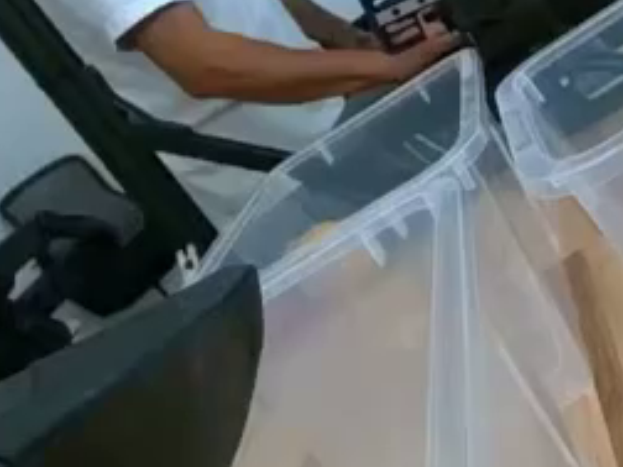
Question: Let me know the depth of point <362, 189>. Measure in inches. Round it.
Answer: 24 in

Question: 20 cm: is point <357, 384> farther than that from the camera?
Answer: yep

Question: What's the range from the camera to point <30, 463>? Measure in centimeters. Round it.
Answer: 7 cm

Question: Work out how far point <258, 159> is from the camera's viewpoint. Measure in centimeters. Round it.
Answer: 79 cm

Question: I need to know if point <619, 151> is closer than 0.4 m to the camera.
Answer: yep

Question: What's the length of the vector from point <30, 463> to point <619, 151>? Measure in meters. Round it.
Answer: 0.20 m

